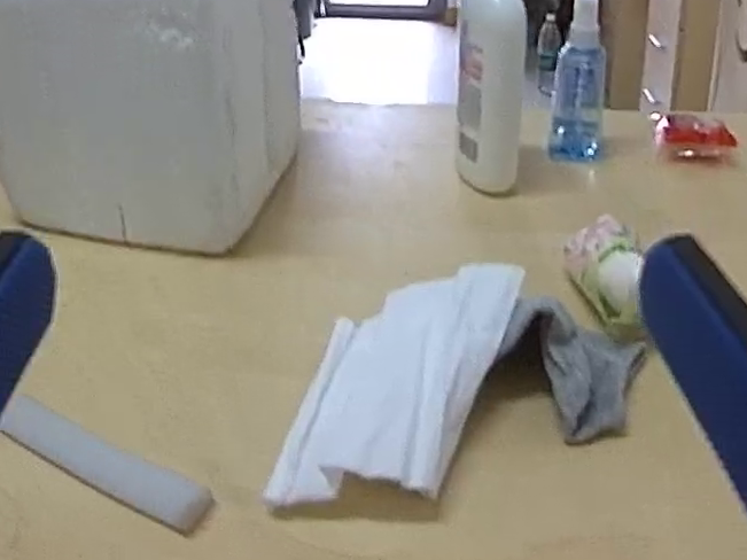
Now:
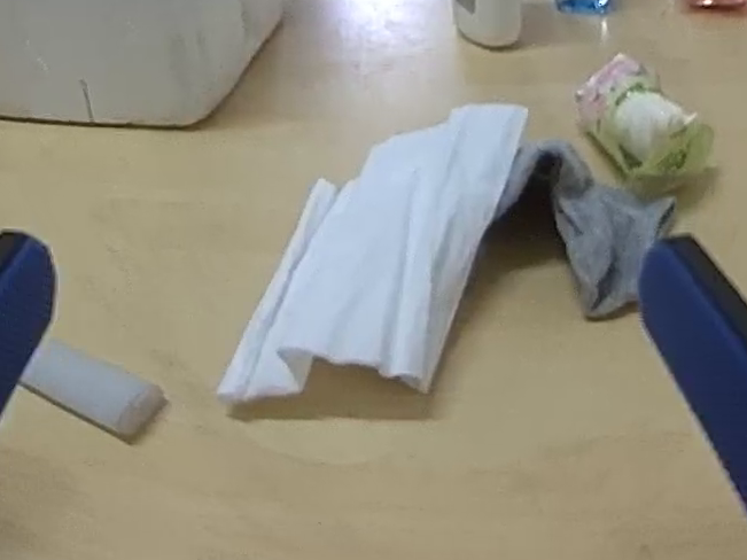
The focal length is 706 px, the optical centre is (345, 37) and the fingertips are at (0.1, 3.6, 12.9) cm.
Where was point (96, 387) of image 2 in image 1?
[153, 487]
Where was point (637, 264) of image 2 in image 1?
[611, 396]
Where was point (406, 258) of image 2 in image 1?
[422, 394]
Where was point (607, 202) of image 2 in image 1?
[588, 348]
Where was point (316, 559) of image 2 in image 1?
out of view
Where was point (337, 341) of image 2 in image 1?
[367, 460]
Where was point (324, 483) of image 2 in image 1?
out of view
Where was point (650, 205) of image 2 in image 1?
[624, 349]
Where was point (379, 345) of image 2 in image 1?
[401, 465]
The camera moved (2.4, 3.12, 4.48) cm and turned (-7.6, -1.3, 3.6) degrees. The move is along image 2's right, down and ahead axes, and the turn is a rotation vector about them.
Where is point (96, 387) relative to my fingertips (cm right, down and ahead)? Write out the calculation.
In image 1: (153, 487)
Lens distortion: large, but it mostly cancels out here
Corrected for the turn = (153, 487) rotated by (7.6, 1.3, -3.6) degrees = (207, 373)
Disparity in x = 207 - 96 = 111 px
Pixels from centre = 207 - 345 = -138 px
Depth = (focal length * move right - pixels from centre * move ahead) / disparity = (706 * 2.4 - (-138) * 4.48) / 111 = (1694.4 - (-618.24)) / 111 = 2312.64 / 111 = 20.8 cm
Right of the camera: about -8.5 cm
Down from the camera: about 11.9 cm
Offset = (right, down, depth) - fingertips = (-8.5, 11.9, 20.8) - (0.1, 3.6, 12.9) = (-8.6, 8.3, 7.9) cm
Would closing now pinch that exact spot? no
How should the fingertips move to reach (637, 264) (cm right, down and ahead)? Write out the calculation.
In image 1: (611, 396)
Lens distortion: too large to triangulate
Depth by eye: about 22.5 cm
Right of the camera: about 10.3 cm
Down from the camera: about 8.0 cm
Offset = (right, down, depth) - fingertips = (10.3, 8.0, 22.5) - (0.1, 3.6, 12.9) = (10.2, 4.4, 9.6) cm
Would closing now pinch that exact spot? no
